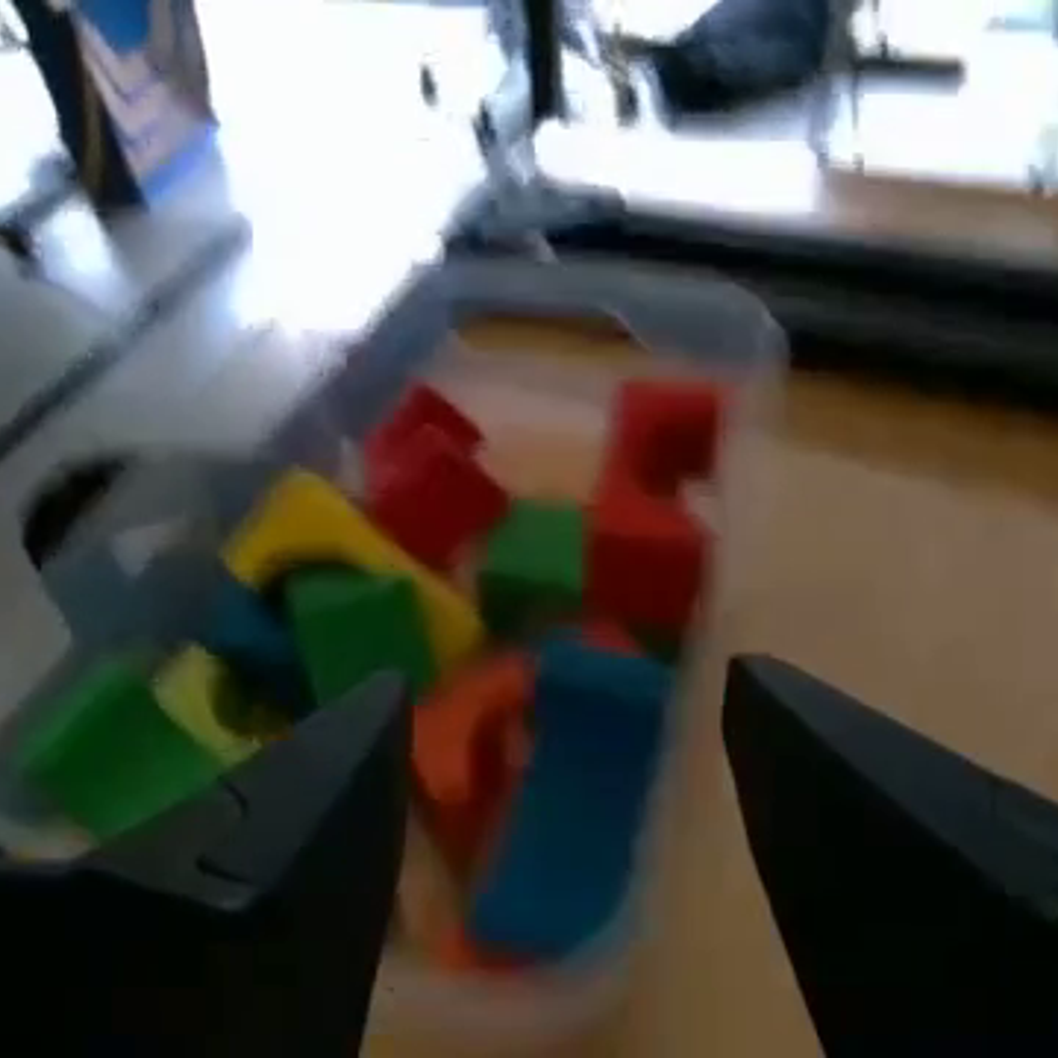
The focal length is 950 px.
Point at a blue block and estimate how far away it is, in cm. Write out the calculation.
Position in the image: (553, 883)
Edge pixels: (533, 955), (615, 655)
Size in the image = √((615 − 533)² + (955 − 655)²) = 311 px
True size ≈ 5.8 cm
Depth = focal length × true size / size in the image = 950 × 5.8 / 311 = 17.7 cm
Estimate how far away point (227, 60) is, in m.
2.989
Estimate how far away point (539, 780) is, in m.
0.194
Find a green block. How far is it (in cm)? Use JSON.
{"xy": [119, 765], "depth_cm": 20.3}
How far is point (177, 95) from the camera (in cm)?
253.1
